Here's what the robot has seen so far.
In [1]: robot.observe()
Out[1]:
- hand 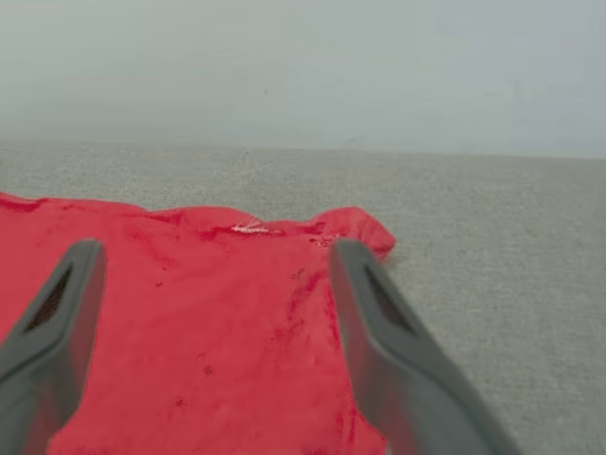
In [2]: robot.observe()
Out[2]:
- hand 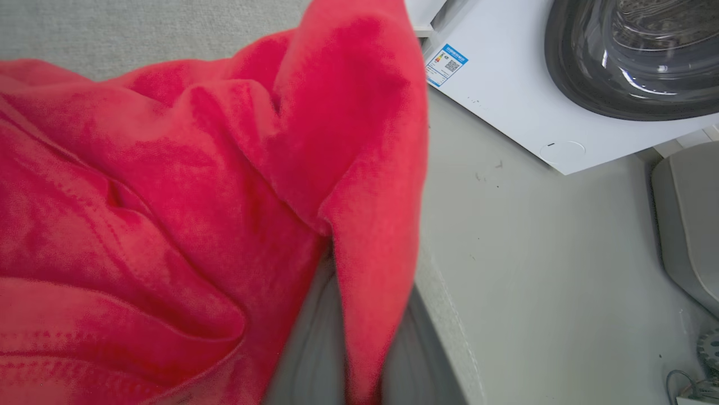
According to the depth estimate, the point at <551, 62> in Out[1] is 55.1 centimetres from the camera.
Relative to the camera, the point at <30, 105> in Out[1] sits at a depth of 58.6 centimetres.
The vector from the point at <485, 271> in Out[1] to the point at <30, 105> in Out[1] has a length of 50.6 centimetres.
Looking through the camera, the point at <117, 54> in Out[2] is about 13.4 centimetres away.
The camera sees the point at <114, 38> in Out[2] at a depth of 13.6 centimetres.
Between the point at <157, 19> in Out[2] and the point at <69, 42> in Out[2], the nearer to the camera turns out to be the point at <69, 42> in Out[2].
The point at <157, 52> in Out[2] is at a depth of 14.3 centimetres.
